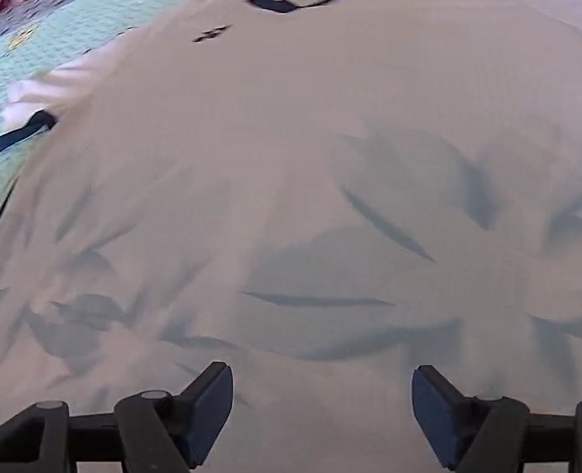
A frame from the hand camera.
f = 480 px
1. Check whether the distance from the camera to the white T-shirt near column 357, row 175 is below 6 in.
No
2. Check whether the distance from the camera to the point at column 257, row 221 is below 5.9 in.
No
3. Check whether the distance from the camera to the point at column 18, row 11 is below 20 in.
No
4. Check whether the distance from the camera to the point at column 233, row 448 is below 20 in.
Yes
